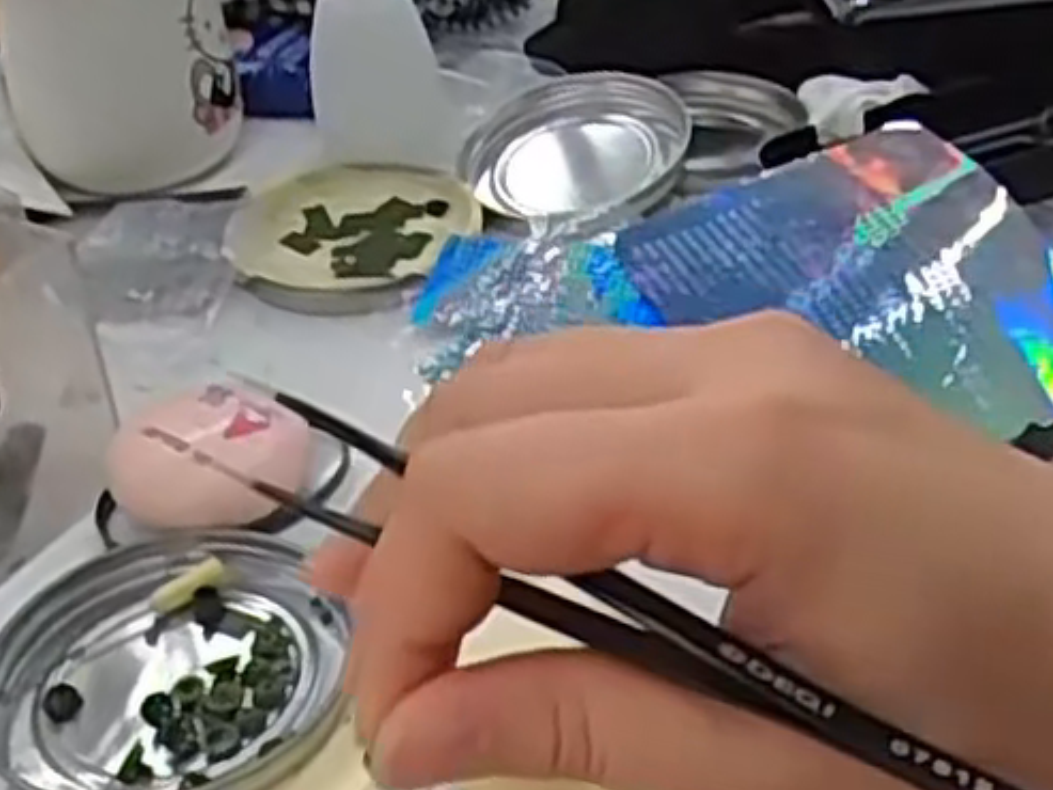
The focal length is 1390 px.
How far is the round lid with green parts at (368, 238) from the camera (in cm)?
45.1
